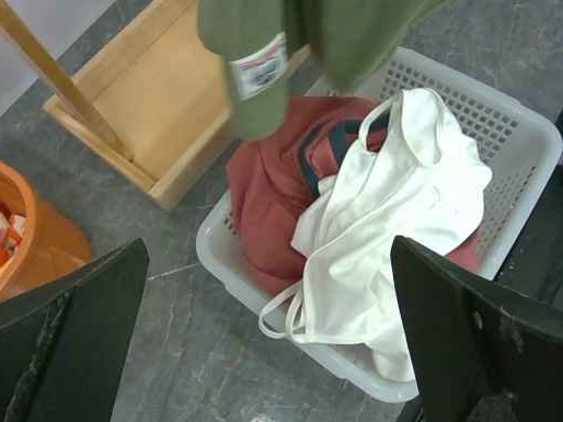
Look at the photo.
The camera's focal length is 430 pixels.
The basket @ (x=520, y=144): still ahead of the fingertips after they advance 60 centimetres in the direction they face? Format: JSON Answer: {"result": false}
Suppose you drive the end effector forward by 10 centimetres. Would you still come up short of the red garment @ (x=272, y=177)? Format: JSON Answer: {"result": true}
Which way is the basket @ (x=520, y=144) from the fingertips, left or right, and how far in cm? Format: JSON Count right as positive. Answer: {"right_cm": 28.5}
